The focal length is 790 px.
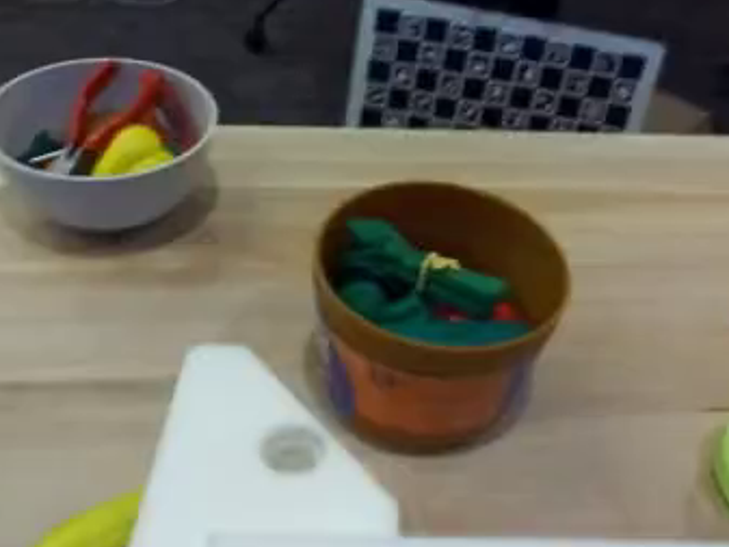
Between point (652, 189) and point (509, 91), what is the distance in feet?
3.43

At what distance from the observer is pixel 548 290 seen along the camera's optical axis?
445 mm

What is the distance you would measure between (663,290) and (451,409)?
0.800 feet

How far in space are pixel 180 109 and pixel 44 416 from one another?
0.25 metres

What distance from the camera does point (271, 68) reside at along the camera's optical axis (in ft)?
8.51

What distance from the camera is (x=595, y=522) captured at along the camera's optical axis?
1.401 feet

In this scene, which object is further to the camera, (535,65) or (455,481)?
(535,65)

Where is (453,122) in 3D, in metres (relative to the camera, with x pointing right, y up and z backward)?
(0.196, 0.334, -1.723)

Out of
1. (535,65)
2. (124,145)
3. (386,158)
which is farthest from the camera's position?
(535,65)

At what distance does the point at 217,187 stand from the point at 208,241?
0.06m

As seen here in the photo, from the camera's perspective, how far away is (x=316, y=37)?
9.106 ft

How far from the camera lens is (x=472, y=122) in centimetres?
171.5

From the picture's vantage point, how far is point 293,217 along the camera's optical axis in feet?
1.96

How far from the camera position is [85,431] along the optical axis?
0.44 meters

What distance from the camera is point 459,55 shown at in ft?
5.40

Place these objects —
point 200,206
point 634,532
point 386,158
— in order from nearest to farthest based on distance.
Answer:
point 634,532 → point 200,206 → point 386,158

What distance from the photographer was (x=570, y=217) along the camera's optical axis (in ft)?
2.06

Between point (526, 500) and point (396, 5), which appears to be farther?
point (396, 5)

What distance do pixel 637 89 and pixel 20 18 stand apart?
207.1cm

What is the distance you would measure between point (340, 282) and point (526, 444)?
14.5 centimetres

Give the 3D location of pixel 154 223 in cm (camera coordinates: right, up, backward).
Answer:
(-15.3, 3.6, -58.0)

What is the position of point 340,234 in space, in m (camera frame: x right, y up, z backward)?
(-0.013, 0.022, -0.453)

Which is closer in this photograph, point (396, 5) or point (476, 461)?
point (476, 461)
